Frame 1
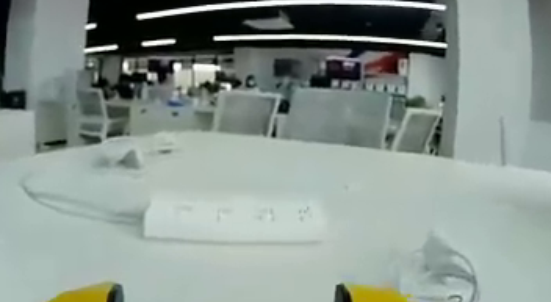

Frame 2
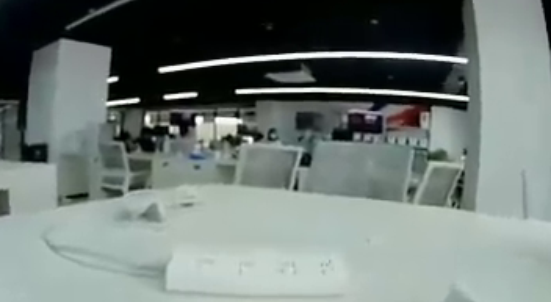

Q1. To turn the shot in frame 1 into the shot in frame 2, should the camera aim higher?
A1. yes

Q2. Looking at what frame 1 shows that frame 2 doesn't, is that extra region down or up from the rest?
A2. down

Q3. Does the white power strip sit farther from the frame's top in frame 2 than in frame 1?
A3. yes

